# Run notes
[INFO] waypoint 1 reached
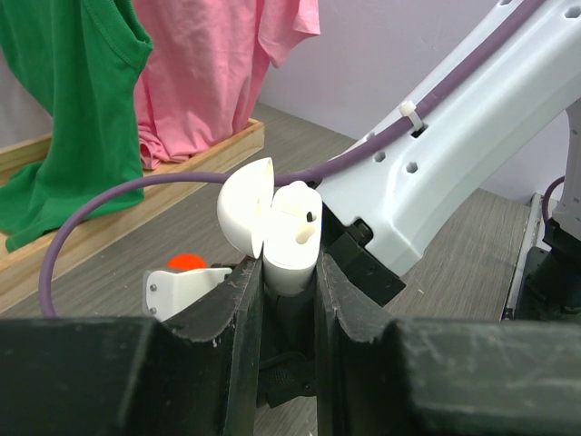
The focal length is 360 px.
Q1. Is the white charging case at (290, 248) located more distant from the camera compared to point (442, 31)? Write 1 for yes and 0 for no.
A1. 0

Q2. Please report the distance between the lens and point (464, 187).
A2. 0.180 meters

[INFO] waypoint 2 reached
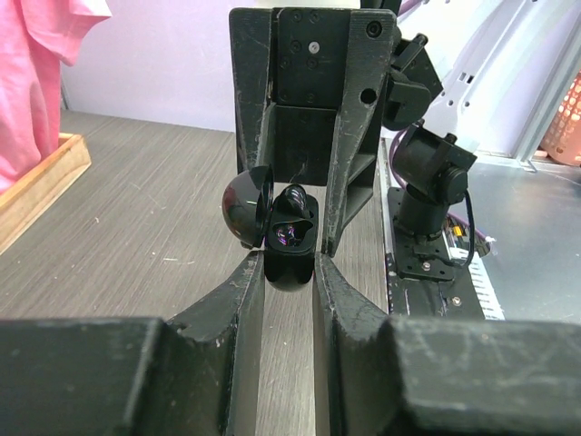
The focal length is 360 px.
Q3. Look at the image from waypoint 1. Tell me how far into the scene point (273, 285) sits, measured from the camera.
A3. 0.129 meters

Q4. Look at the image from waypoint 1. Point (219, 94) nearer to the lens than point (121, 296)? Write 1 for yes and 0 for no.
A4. 0

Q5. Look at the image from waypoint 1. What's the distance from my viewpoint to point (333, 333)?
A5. 0.077 meters

